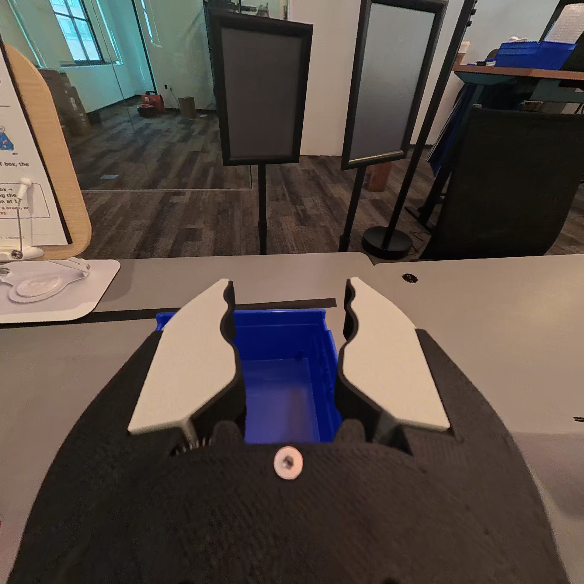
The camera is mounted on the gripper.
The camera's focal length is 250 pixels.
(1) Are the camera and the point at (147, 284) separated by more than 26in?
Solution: No
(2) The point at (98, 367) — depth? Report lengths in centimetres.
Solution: 35.3cm
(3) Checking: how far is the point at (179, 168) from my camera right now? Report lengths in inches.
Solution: 120.1in
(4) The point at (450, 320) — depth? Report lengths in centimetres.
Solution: 49.3cm
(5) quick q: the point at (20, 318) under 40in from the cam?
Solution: Yes
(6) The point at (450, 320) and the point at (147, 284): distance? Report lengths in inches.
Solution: 24.0in
